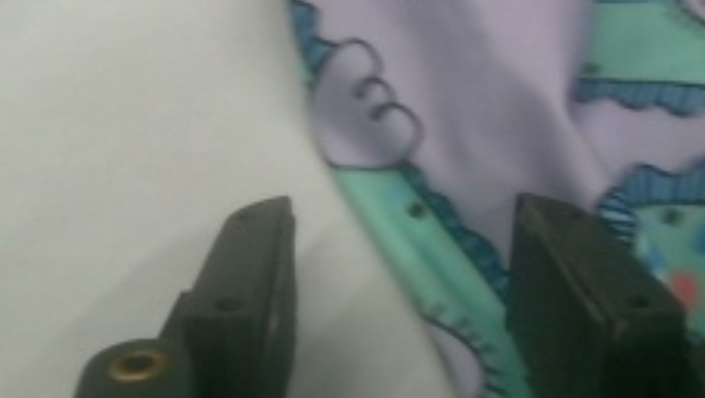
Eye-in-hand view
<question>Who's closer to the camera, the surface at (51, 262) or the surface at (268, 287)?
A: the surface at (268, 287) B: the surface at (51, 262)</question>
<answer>A</answer>
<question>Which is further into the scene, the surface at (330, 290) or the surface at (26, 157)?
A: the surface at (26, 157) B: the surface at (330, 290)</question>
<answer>A</answer>
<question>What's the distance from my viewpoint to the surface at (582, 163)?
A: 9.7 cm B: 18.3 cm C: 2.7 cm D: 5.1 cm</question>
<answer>A</answer>
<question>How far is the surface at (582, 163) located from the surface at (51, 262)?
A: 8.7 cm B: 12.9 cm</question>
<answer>A</answer>
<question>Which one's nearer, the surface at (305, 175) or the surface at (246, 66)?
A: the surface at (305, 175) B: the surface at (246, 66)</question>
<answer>A</answer>
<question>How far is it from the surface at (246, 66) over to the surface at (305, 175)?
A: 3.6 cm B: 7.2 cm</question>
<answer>A</answer>
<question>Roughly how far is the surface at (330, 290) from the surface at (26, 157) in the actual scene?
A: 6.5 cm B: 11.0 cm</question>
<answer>A</answer>
